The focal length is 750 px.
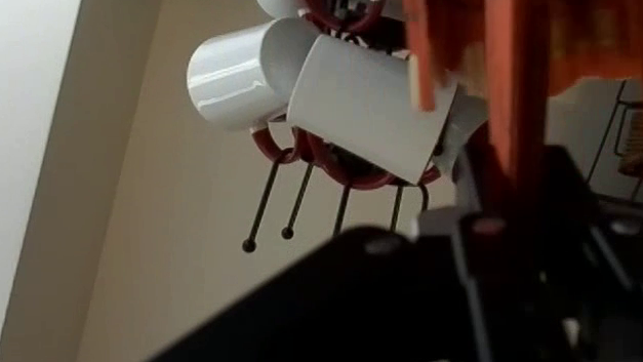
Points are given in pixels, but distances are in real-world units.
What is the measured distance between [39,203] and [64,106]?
0.14 meters

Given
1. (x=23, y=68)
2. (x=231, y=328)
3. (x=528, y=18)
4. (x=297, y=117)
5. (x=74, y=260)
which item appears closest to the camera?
(x=231, y=328)

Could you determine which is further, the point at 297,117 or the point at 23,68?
the point at 23,68

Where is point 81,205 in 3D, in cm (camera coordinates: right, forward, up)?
(-36.9, 120.2, -3.6)

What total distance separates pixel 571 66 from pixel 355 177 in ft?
1.52

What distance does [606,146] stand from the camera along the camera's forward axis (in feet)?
3.87

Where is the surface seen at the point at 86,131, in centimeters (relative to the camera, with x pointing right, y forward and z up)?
(-34.5, 113.6, 7.5)

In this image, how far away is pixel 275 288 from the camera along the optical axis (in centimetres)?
11.1

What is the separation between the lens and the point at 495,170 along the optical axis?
0.487ft

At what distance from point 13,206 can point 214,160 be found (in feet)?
1.24

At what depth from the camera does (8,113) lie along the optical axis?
100.9 centimetres

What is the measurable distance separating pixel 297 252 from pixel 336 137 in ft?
2.56

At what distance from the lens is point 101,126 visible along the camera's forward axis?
1185 millimetres

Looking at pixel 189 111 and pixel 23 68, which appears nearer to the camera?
pixel 23 68

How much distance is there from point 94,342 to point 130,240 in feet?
0.62

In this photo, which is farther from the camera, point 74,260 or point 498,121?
point 74,260

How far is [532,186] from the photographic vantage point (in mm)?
145

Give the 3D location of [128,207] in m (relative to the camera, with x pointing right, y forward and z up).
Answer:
(-0.334, 1.349, -0.044)

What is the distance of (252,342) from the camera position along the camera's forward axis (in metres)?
0.10

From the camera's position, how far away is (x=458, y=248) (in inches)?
4.82

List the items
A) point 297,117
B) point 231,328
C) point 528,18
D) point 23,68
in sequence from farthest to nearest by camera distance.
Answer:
point 23,68
point 297,117
point 528,18
point 231,328

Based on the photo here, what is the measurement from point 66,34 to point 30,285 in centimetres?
35.7

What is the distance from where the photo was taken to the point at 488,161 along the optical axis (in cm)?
15.3
